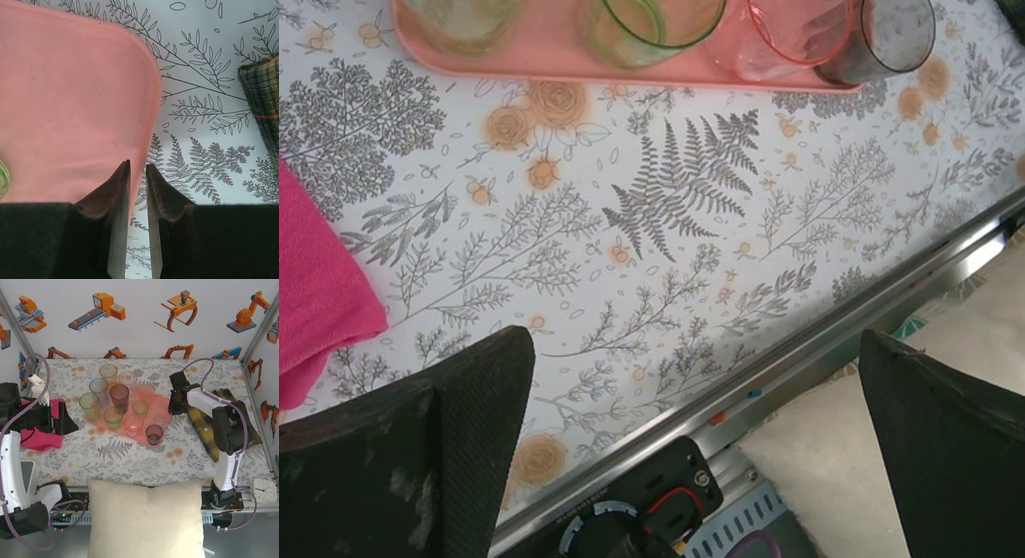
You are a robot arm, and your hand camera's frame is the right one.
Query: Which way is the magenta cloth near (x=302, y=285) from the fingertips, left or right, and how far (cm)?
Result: left: 23.0 cm
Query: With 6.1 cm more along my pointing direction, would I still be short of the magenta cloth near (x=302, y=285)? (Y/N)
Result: Y
